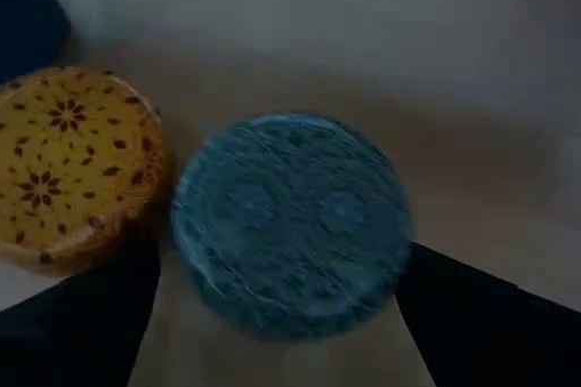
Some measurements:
lateral/vertical alignment correction for the yellow patterned pot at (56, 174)
60 mm to the left, then 24 mm up
